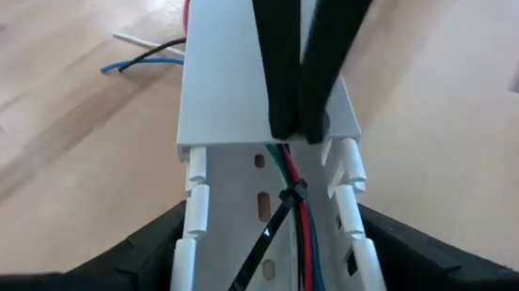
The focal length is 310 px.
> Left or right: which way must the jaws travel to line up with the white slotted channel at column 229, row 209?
left
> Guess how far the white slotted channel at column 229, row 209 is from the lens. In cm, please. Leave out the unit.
11.9
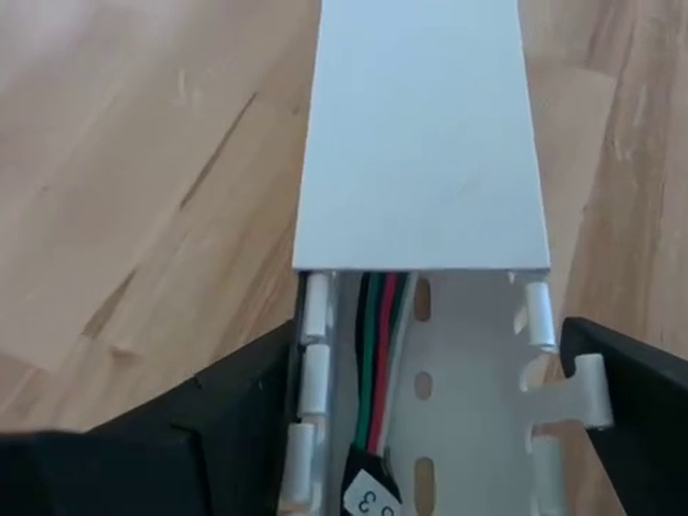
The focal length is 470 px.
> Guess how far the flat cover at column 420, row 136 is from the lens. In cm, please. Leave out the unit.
10.1
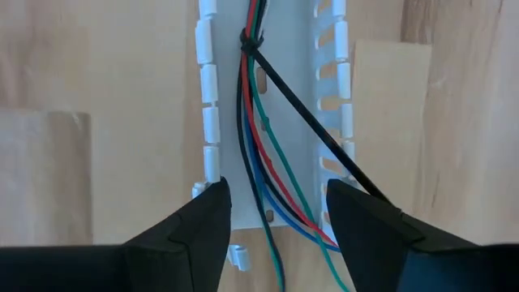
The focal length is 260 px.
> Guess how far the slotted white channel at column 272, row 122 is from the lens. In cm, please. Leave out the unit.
14.0
